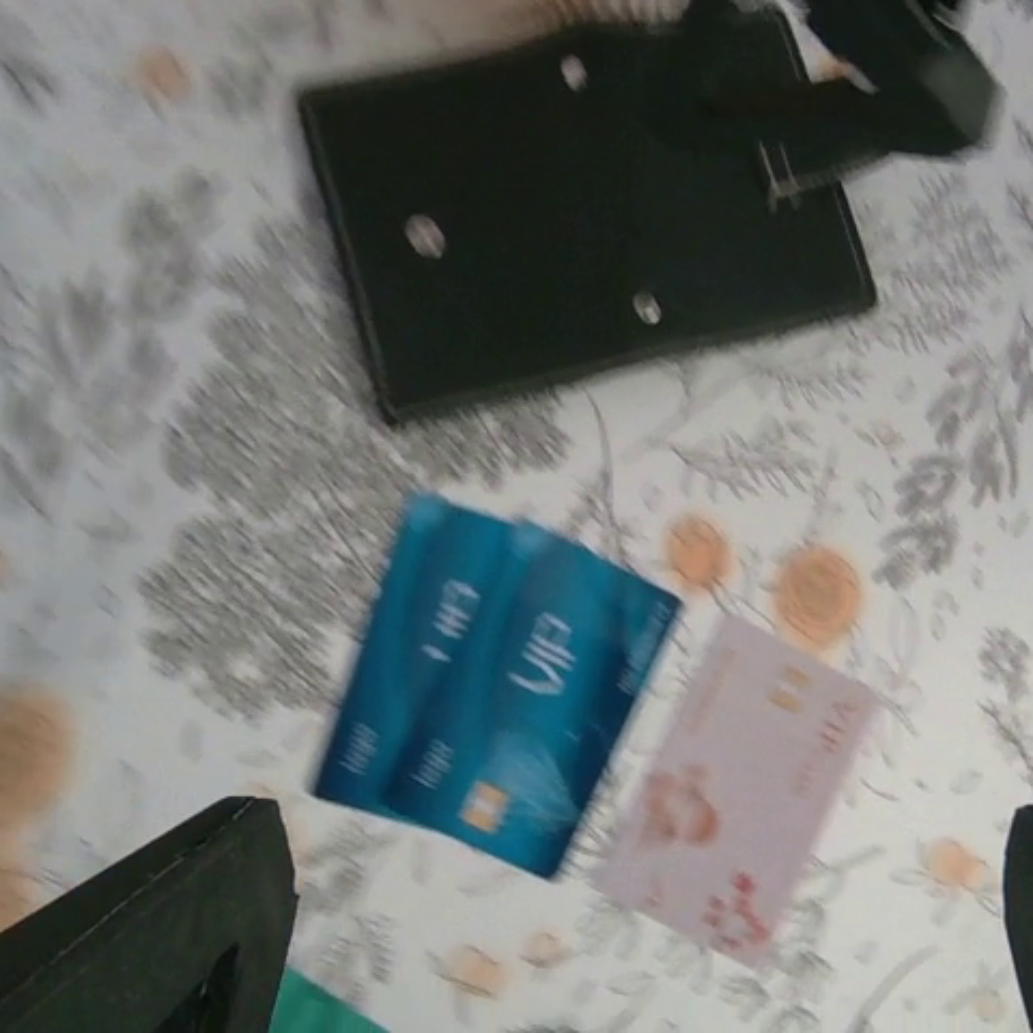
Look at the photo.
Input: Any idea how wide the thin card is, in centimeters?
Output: Around 5.3 centimetres across.
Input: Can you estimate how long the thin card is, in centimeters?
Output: Approximately 8.5 centimetres.
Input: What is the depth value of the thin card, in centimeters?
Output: 26.0 centimetres.
